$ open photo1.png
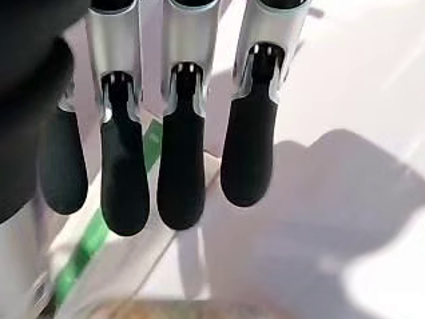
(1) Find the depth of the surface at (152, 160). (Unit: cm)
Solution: roughly 18.1 centimetres
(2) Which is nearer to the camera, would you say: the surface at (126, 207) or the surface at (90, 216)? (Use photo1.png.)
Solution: the surface at (126, 207)
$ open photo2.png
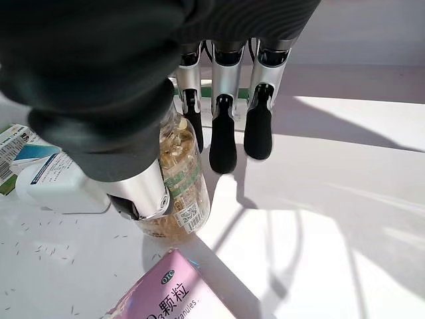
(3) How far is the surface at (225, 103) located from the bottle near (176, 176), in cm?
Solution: roughly 5.6 centimetres
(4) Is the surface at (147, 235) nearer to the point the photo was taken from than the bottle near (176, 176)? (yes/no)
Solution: no
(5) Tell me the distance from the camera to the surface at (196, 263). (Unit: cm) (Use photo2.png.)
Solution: roughly 12.3 centimetres
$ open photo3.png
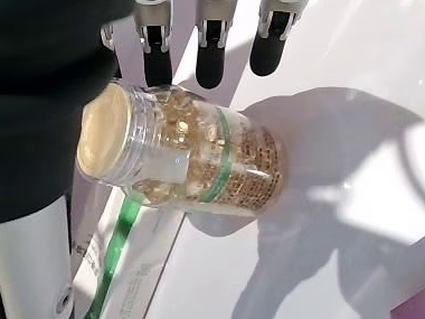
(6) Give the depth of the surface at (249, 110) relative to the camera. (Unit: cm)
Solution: roughly 19.6 centimetres
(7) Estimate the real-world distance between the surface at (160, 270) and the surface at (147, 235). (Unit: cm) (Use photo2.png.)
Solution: roughly 4.5 centimetres
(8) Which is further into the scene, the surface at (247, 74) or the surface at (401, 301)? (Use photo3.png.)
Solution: the surface at (247, 74)
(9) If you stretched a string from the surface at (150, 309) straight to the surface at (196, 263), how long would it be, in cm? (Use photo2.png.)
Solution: roughly 3.6 centimetres
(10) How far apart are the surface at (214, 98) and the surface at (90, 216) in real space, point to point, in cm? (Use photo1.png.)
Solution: roughly 8.7 centimetres
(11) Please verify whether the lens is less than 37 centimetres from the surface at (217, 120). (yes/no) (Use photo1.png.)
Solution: yes
